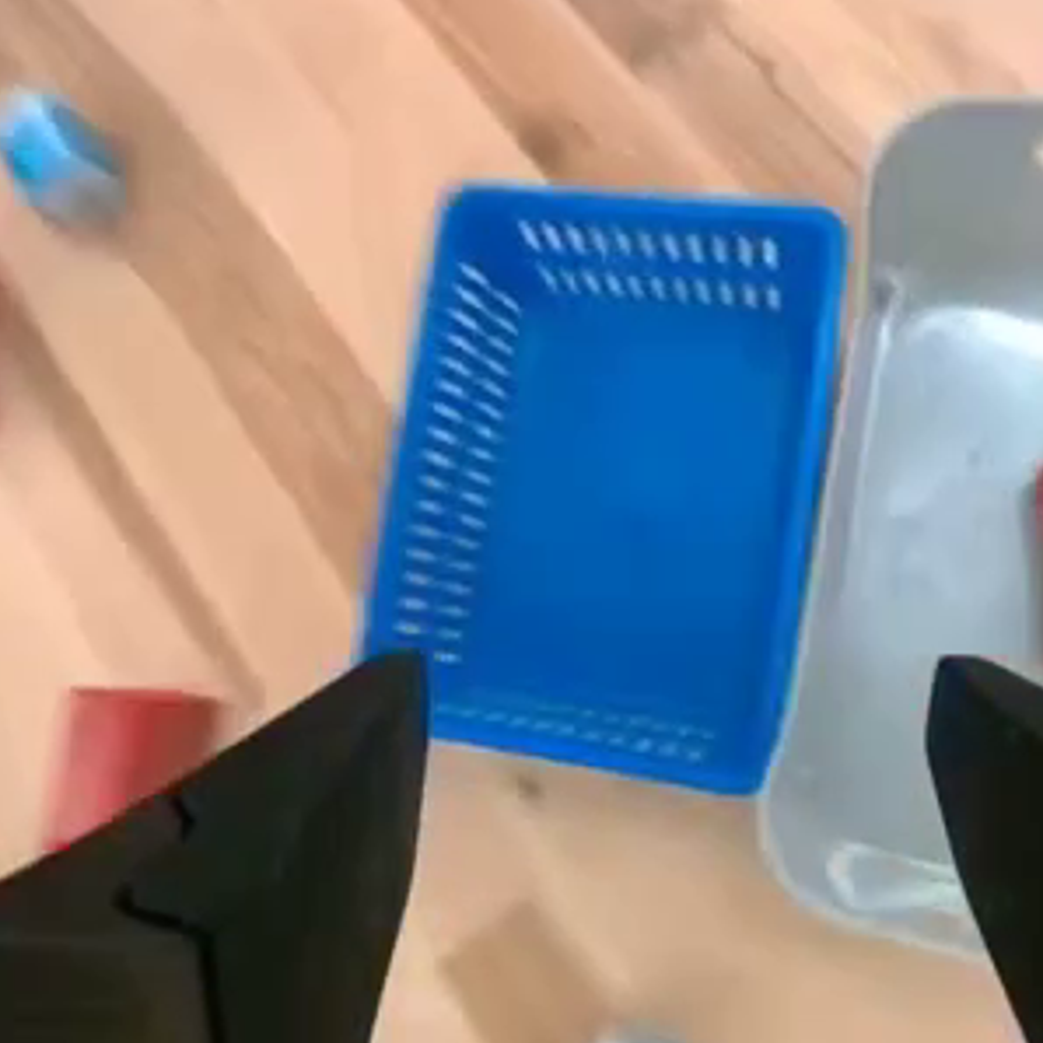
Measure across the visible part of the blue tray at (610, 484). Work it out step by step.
Actual size ≈ 15.3 cm
Edges: (561, 761), (646, 196)
Apparent size = √((646 - 561)² + (761 - 196)²) = 571 px
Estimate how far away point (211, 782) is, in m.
0.075
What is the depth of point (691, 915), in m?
0.334
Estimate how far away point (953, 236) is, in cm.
32.1
